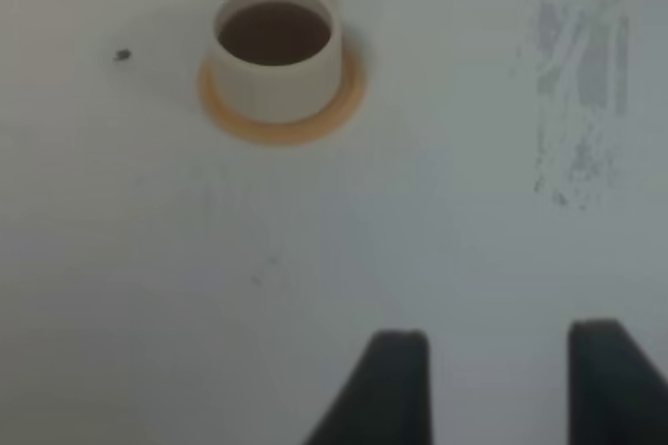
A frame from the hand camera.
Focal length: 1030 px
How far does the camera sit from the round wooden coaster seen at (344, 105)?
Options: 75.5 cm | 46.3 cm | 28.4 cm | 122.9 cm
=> 46.3 cm
